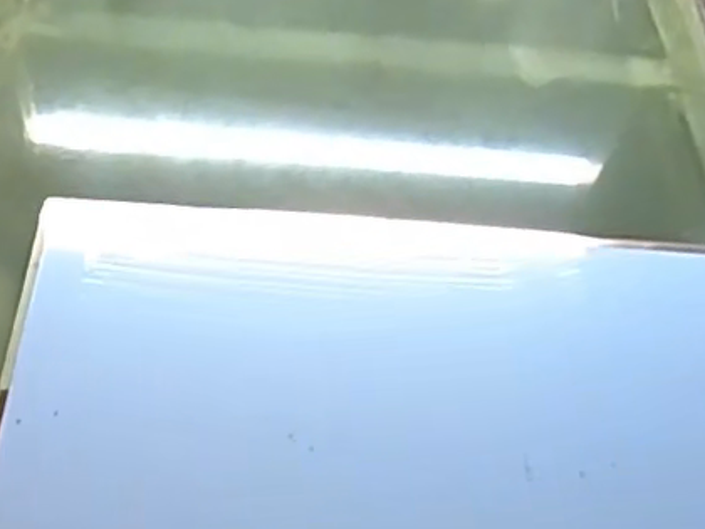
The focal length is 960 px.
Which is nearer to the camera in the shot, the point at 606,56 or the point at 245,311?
the point at 245,311

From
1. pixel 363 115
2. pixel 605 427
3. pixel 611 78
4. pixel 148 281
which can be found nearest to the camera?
pixel 148 281

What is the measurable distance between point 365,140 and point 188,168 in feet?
0.34

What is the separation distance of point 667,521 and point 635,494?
21 mm

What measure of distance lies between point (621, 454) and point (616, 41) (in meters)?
0.29

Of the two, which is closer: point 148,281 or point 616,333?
point 148,281

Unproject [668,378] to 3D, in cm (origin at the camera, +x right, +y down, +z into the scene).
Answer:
(15.2, 5.4, 52.2)

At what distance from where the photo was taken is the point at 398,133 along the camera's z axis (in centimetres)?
56.7

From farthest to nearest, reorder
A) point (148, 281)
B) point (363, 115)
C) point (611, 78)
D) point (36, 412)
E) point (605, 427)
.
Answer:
point (611, 78) > point (363, 115) > point (605, 427) > point (148, 281) > point (36, 412)

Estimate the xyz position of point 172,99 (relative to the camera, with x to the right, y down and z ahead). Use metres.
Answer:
(-0.106, -0.097, 0.557)

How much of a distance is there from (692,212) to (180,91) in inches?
11.50

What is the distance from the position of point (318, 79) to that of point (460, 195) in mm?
111

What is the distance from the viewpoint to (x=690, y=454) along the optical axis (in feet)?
1.69

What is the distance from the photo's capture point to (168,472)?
0.41m

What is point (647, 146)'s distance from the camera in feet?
1.94

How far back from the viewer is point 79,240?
1.530 feet

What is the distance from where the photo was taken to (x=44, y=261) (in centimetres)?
45.3

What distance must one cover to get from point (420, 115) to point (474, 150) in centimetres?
3.8

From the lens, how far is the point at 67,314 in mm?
435

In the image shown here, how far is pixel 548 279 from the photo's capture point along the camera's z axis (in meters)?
0.51

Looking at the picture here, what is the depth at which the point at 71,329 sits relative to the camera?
431mm

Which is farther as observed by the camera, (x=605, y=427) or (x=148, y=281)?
(x=605, y=427)

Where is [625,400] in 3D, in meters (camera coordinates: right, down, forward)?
(0.129, 0.064, 0.513)
